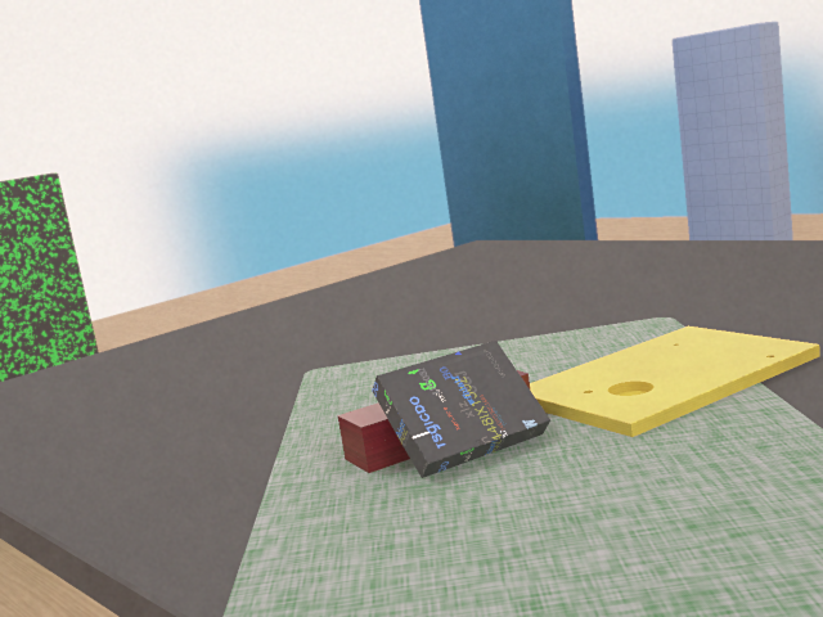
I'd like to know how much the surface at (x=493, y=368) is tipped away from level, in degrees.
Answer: approx. 42°
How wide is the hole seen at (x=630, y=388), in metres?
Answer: approx. 0.032 meters
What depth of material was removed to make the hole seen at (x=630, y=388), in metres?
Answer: approx. 0.007 meters
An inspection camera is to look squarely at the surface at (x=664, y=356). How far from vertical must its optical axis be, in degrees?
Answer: approx. 0°
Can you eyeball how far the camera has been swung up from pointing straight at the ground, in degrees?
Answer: approx. 78°
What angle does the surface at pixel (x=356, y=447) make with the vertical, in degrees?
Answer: approx. 0°
